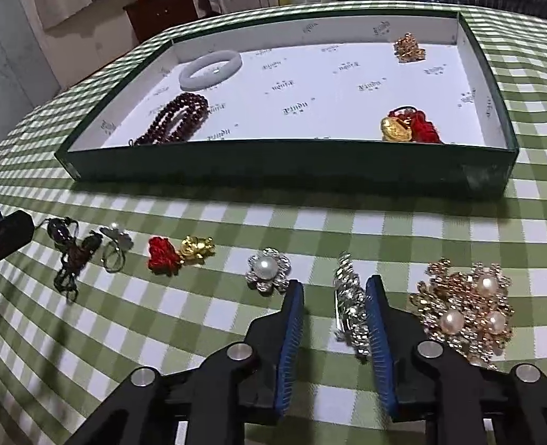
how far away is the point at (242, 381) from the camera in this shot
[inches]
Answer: 3.0
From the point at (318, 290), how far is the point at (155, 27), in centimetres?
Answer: 232.4
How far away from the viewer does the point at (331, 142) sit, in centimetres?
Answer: 14.3
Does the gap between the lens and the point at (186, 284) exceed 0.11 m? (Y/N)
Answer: Y
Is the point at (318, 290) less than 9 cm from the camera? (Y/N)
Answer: N
